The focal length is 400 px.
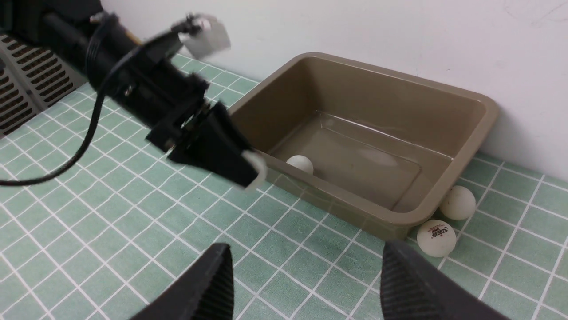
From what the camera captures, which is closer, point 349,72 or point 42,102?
point 349,72

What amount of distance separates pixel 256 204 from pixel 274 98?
164 mm

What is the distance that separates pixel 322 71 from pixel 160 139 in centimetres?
35.0

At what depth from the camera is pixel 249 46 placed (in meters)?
0.726

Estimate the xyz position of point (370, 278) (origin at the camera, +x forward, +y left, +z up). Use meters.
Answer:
(0.442, -0.085, -0.121)

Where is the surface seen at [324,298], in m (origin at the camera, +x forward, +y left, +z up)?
(0.433, -0.034, -0.141)

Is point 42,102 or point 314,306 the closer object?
point 314,306

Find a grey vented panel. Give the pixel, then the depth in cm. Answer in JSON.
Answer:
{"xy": [17, 97], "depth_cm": 90.3}

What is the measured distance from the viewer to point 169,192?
58.5 centimetres

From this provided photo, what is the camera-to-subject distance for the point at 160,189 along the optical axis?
1.944 feet

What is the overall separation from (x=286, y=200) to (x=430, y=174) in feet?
0.633

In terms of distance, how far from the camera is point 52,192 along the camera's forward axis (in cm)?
62.2

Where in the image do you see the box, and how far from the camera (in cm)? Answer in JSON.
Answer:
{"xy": [484, 120], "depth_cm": 46.3}

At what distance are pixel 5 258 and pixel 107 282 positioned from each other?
170mm

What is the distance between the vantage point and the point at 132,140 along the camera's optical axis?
0.689m

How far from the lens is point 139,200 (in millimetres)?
583

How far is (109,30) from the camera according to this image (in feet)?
1.023

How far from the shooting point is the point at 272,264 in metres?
0.472
